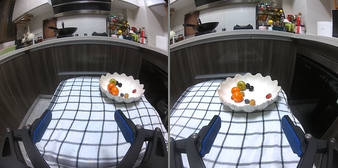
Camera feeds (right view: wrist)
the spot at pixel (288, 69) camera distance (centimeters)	87.4
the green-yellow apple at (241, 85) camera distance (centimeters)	49.0
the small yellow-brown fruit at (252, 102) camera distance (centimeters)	39.1
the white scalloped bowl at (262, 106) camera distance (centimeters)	33.1
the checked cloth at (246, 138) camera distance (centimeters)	26.4
